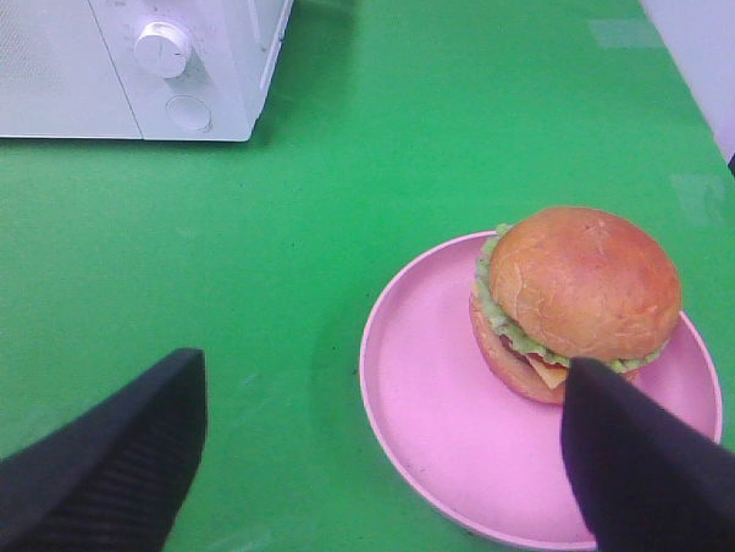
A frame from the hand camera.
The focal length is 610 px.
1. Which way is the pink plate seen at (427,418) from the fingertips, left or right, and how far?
right 26 mm
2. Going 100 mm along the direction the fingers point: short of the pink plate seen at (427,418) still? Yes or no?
yes
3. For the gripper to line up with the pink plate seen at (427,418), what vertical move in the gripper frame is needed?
down 161 mm
